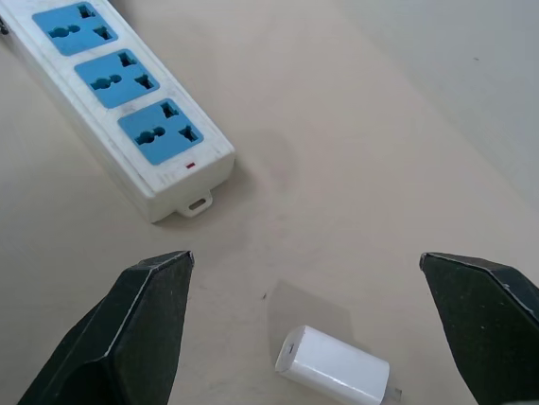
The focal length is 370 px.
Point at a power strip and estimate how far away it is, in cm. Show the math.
Pixel: (157, 144)
Edge pixels: (75, 124), (156, 57)
Size in pixels = sqrt((156 - 75)**2 + (124 - 57)**2) = 105 px
Actual size ~ 6.0 cm
Distance = focal length * actual size / size in pixels = 370 * 6.0 / 105 = 21.1 cm
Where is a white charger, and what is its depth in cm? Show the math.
Pixel: (319, 361)
Edge pixels: (283, 345), (385, 391)
Size in pixels = sqrt((385 - 283)**2 + (391 - 345)**2) = 112 px
Actual size ~ 5.4 cm
Distance = focal length * actual size / size in pixels = 370 * 5.4 / 112 = 17.8 cm
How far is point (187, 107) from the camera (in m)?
0.208
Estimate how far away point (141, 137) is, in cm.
19.5
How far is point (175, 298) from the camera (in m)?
0.089
